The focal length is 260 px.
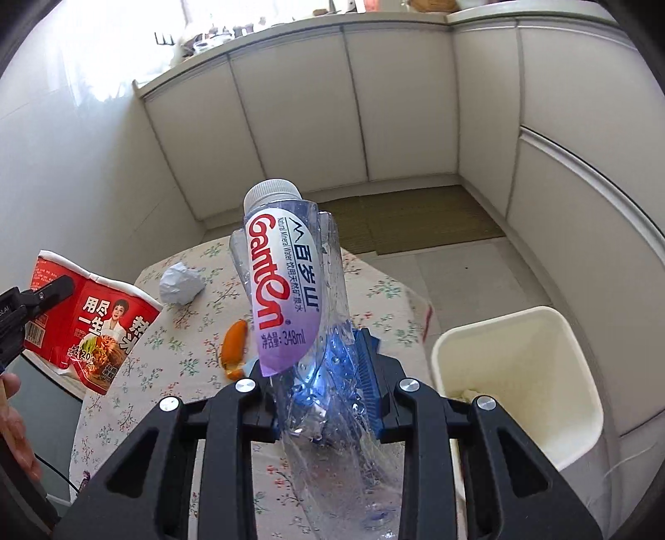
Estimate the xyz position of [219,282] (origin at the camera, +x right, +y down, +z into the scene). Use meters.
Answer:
(-0.194, 0.014, 0.431)

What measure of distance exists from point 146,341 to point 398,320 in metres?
0.431

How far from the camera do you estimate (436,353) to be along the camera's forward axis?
10.64 inches

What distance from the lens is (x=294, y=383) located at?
0.085 m

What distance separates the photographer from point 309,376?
0.086m

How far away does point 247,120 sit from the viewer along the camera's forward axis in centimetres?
78.4

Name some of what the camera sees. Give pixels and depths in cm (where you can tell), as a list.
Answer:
- cream waste bin (519, 386): 33.2 cm
- brown mat (415, 216): 90.6 cm
- crumpled clear Ganten water bottle (290, 290)
- orange peel (233, 342): 31.7 cm

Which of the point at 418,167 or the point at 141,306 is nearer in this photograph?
the point at 141,306

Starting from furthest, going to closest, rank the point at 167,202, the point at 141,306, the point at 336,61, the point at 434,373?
1. the point at 167,202
2. the point at 336,61
3. the point at 434,373
4. the point at 141,306

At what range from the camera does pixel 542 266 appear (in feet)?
1.760

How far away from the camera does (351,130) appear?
83.5cm

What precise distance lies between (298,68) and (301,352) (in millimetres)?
930

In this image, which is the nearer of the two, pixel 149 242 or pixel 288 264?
pixel 288 264

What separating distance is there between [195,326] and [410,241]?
0.687 meters

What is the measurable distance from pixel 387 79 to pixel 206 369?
3.204ft

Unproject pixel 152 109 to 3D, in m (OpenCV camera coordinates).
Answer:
(-0.695, -0.654, 0.677)

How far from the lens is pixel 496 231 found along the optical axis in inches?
30.29

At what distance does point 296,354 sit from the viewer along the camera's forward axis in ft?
0.280
